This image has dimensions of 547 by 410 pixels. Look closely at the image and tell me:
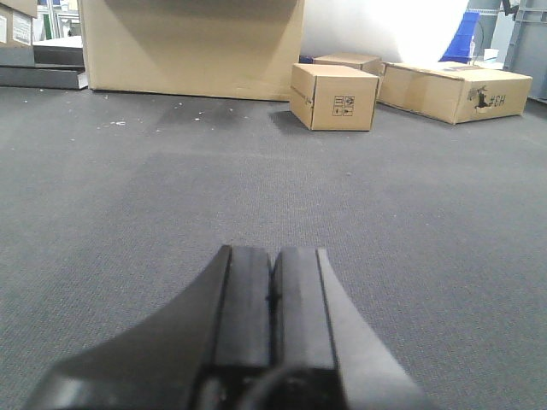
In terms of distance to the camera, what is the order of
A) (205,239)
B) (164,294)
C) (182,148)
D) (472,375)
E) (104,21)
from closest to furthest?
(472,375), (164,294), (205,239), (182,148), (104,21)

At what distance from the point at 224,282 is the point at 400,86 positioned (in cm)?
91.9

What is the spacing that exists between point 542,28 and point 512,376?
1123mm

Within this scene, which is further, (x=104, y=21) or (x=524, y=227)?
(x=104, y=21)

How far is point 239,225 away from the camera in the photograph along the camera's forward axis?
41.9 centimetres

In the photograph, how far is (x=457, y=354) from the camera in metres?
0.279

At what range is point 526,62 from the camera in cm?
113.9

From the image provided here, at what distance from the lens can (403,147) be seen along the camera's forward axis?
2.253 ft

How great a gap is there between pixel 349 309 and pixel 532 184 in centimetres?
58.2

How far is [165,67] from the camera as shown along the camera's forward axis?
910mm

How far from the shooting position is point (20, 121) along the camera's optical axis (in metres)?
0.699

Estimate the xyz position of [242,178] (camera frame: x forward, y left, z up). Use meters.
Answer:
(0.534, 0.027, 0.010)

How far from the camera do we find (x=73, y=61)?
3.503ft

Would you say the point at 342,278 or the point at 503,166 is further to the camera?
the point at 503,166

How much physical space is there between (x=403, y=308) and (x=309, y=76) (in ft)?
1.661

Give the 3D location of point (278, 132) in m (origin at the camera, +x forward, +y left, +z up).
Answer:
(0.727, -0.025, 0.092)

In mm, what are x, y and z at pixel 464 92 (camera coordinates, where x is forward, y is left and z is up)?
(820, -386, 181)

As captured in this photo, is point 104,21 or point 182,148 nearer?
point 182,148

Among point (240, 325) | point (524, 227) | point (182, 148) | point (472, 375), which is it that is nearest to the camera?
point (240, 325)

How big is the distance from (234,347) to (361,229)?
364mm

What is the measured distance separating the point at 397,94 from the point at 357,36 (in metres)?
0.206

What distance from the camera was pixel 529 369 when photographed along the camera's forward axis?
0.269m

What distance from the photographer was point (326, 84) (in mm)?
715
